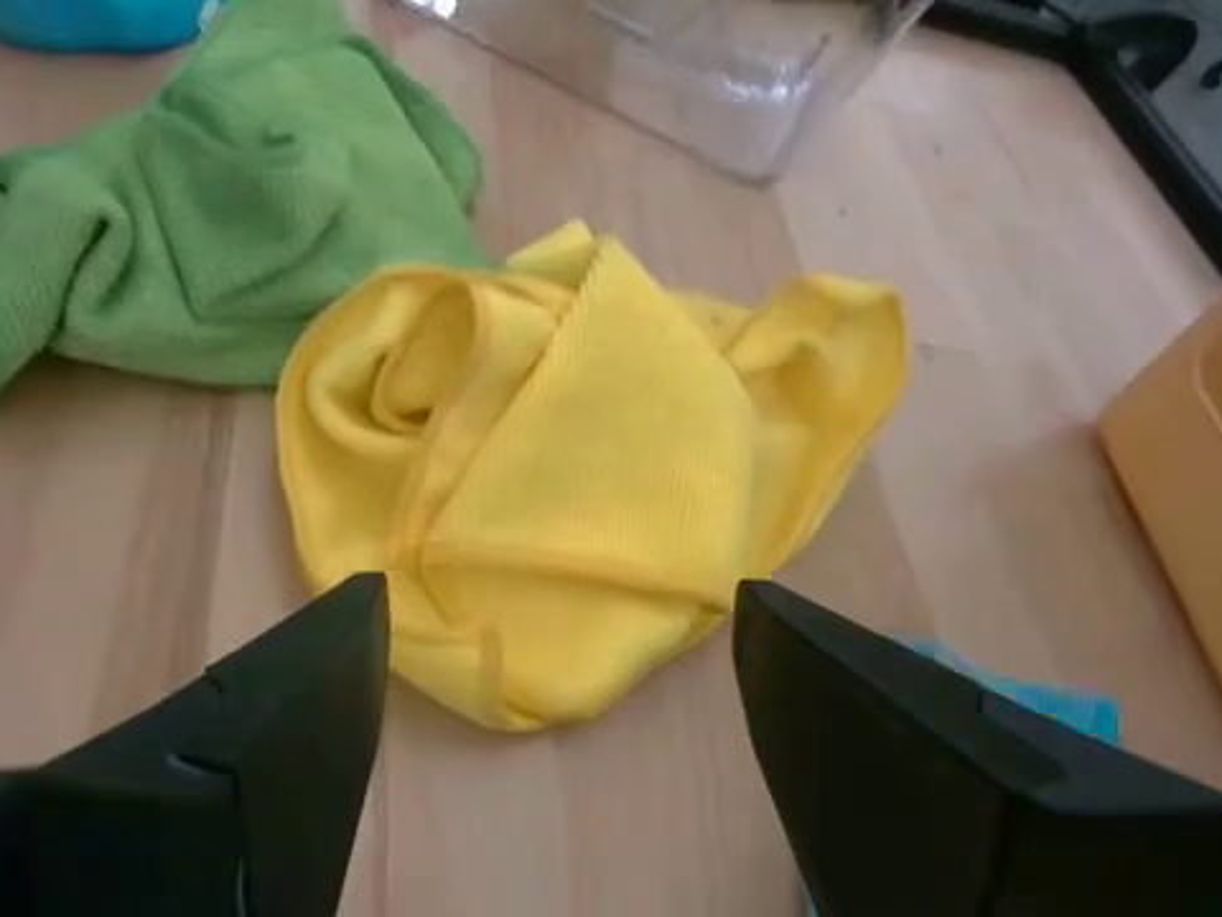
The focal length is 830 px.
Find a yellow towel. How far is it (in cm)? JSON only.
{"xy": [574, 434], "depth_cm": 22.1}
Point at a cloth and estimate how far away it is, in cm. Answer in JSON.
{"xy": [143, 245], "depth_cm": 23.2}
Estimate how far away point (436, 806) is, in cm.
20.4
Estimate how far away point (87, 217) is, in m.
0.21
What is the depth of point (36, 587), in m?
0.21
